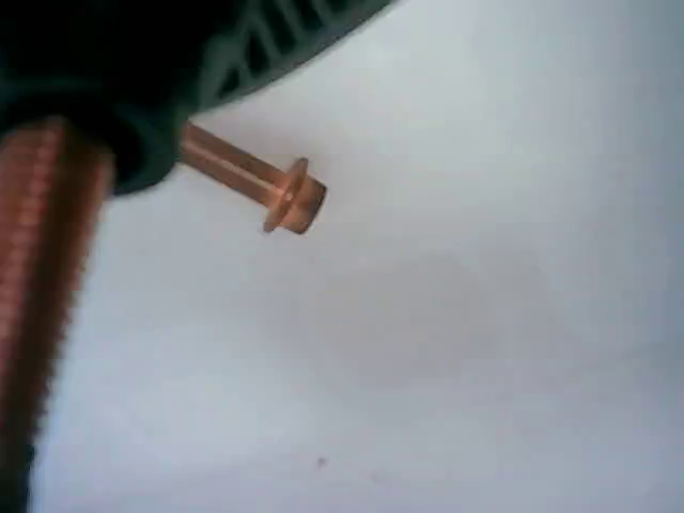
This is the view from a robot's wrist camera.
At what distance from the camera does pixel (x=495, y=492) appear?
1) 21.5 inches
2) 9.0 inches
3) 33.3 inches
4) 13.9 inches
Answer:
2
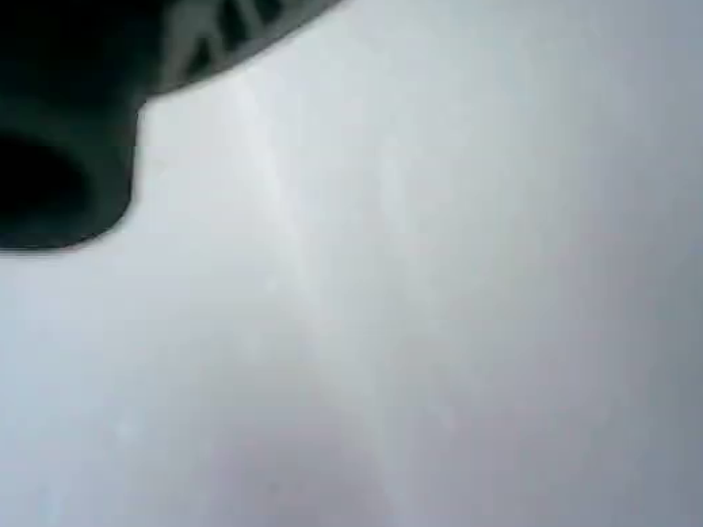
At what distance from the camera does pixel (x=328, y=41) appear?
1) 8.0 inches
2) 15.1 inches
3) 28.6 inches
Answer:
1
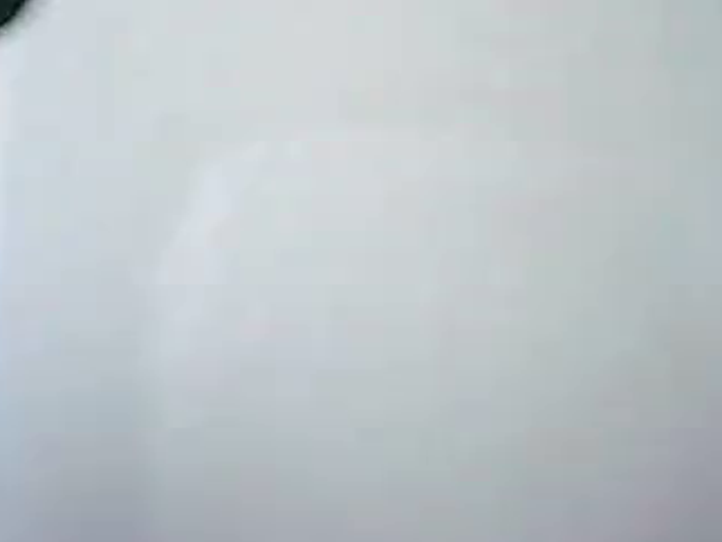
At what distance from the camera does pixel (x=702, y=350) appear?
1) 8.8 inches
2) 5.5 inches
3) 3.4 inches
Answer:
1
